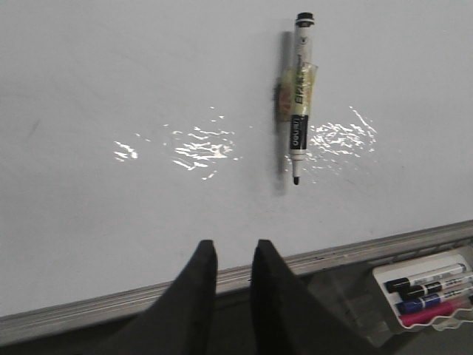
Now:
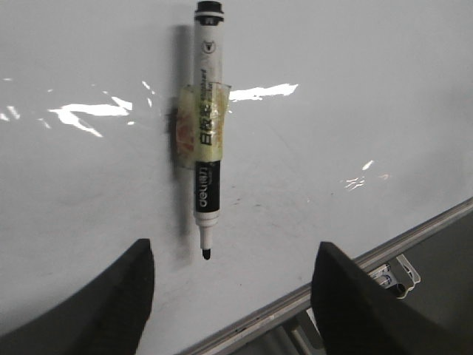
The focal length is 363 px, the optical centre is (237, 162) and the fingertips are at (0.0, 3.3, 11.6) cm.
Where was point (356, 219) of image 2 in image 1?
[426, 194]
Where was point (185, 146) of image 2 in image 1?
[285, 106]
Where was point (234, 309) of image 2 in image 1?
[315, 240]
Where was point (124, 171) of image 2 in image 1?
[244, 121]
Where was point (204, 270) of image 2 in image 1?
[293, 202]
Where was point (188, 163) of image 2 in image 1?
[286, 117]
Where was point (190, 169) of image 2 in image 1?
[287, 121]
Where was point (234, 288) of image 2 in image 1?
[316, 223]
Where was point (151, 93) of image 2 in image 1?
[264, 74]
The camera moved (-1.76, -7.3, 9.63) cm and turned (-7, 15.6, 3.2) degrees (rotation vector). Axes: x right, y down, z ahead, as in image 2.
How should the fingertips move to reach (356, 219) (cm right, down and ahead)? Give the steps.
Same point in image 1: (426, 194)
Lens distortion: small
Corrected for the turn = (426, 194) rotated by (7, -15.6, -3.2) degrees = (313, 141)
Shift in y = 141 − 219 = -78 px
Pixels from centre = 141 − 162 = -21 px
Depth = (focal length × move down − pixels from centre × move ahead) ÷ shift = (363 × (-7.3) − (-21) × 9.63) ÷ (-78) = (-2649.9 − (-202.23)) ÷ (-78) = -2447.67 ÷ (-78) = 31.4 cm
Right of the camera = (x − centre x) × depth ÷ focal length = (356 − 237) × 31.4 ÷ 363 = 10.3 cm
Down from the camera = (y − centre y) × depth ÷ focal length = (219 − 162) × 31.4 ÷ 363 = 4.9 cm
From the fingertips = (right, down, depth) − fingertips = (10.3, 4.9, 31.4) − (0.0, 3.3, 11.6) = (10.3, 1.6, 19.8) cm
Between the fingers? no
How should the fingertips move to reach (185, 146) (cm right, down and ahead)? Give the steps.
Same point in image 1: (285, 106)
Lens distortion: small
Corrected for the turn = (285, 106) rotated by (7, -15.6, -3.2) degrees = (181, 59)
Shift in y = 59 − 146 = -87 px
Pixels from centre = 59 − 162 = -103 px
Depth = (focal length × move down − pixels from centre × move ahead) ÷ shift = (363 × (-7.3) − (-103) × 9.63) ÷ (-87) = (-2649.9 − (-991.89)) ÷ (-87) = -1658.01 ÷ (-87) = 19.1 cm
Right of the camera = (x − centre x) × depth ÷ focal length = (185 − 237) × 19.1 ÷ 363 = -2.7 cm
Down from the camera = (y − centre y) × depth ÷ focal length = (146 − 162) × 19.1 ÷ 363 = -0.8 cm
From the fingertips = (right, down, depth) − fingertips = (-2.7, -0.8, 19.1) − (0.0, 3.3, 11.6) = (-2.7, -4.1, 7.5) cm
Between the fingers? no
